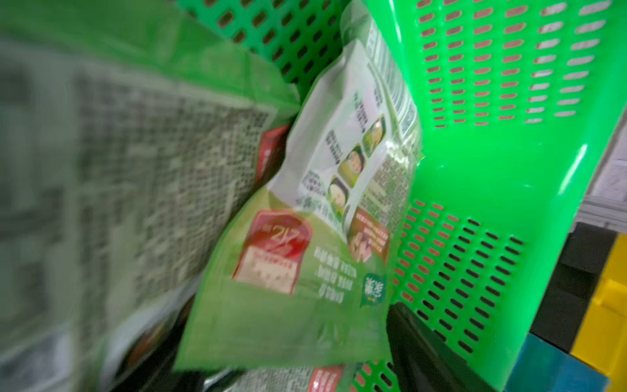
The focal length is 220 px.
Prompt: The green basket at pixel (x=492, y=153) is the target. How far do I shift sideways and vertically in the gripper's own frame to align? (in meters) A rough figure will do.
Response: Right: 0.13 m, then up: 0.04 m

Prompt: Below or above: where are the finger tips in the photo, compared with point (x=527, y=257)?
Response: Below

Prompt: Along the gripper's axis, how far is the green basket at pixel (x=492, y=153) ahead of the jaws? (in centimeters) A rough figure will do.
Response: Roughly 9 cm

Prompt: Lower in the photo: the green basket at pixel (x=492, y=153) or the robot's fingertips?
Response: The robot's fingertips

